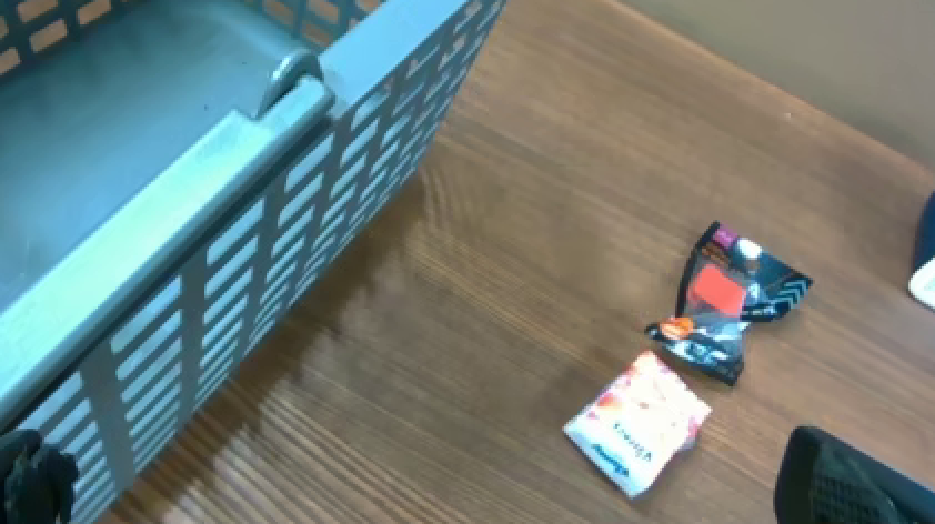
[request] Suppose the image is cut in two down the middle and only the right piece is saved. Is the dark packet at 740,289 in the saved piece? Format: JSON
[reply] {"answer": "yes"}
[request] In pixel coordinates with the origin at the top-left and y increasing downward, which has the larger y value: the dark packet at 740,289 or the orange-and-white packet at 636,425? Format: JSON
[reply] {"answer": "the orange-and-white packet"}
